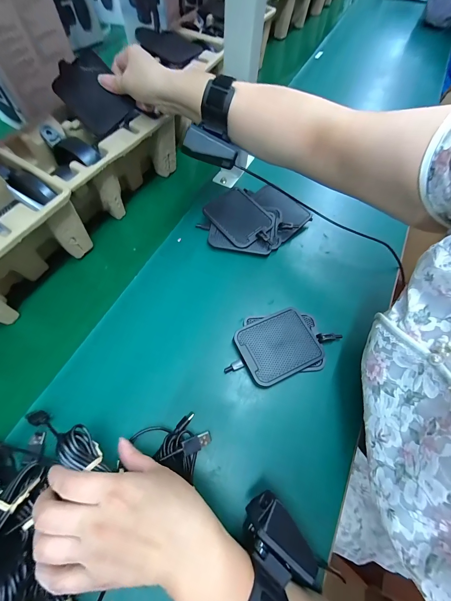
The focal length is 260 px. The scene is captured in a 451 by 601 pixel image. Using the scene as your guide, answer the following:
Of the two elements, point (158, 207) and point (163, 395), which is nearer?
point (163, 395)

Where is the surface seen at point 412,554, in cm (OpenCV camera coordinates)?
(13.0, 17.7, 18.1)

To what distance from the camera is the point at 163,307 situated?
411 mm

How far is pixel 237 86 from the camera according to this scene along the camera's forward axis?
0.307m

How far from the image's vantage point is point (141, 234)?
0.468 metres

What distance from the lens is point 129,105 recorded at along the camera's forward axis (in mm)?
372

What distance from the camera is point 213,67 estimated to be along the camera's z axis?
498 millimetres

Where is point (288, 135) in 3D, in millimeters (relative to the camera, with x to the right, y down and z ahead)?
(75, -196, 310)

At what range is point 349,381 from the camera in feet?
1.173

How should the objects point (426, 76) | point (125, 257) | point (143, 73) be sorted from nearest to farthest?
point (143, 73), point (125, 257), point (426, 76)

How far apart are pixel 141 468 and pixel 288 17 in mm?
1144

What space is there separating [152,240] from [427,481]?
47.3cm

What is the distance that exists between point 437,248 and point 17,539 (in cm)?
42.2

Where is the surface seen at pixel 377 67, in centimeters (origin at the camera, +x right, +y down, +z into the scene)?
(47.8, -73.2, 81.6)

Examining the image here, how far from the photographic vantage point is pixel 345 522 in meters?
0.347

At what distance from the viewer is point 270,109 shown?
11.95 inches

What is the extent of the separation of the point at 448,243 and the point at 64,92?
502 millimetres

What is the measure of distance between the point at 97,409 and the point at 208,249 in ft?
0.899

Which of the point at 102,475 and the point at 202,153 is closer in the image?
the point at 102,475

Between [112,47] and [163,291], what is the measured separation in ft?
2.682

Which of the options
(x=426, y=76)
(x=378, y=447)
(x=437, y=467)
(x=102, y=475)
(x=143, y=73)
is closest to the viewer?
(x=437, y=467)

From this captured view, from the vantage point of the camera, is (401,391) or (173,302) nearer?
(401,391)

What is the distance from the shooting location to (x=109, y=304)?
1.572 feet
